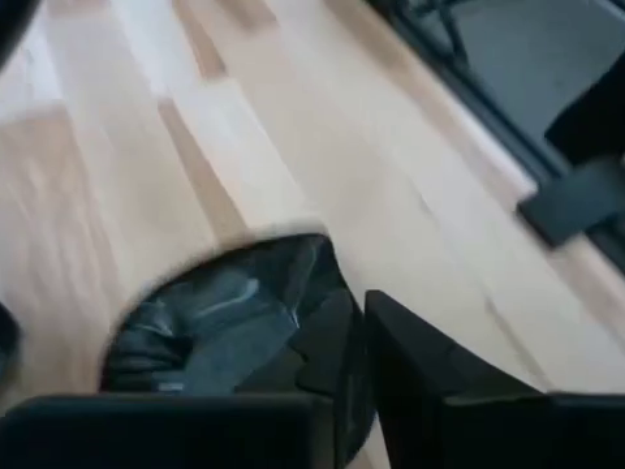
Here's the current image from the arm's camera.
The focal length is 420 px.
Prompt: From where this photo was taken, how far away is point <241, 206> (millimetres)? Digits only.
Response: 194

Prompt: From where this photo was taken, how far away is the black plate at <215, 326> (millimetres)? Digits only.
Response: 147

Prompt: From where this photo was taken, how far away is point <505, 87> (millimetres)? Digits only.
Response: 226

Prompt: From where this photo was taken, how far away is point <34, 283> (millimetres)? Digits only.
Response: 179

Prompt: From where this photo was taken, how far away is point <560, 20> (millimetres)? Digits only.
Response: 1460

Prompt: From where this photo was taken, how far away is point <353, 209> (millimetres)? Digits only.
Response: 191

